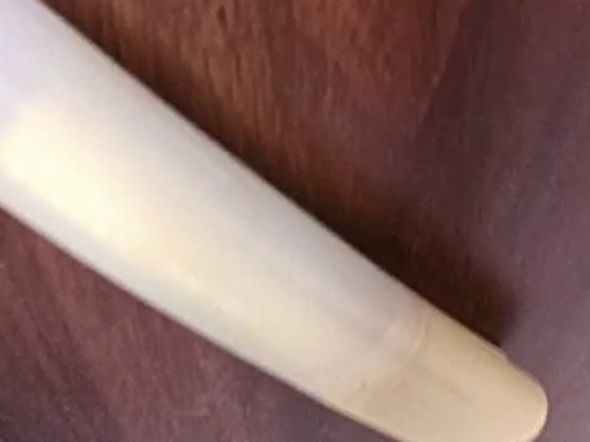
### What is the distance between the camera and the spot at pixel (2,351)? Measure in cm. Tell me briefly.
Estimated at 12 cm.

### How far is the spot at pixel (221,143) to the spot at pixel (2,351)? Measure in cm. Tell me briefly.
Around 7 cm.

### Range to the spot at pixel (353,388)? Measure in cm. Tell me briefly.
9 cm from the camera.

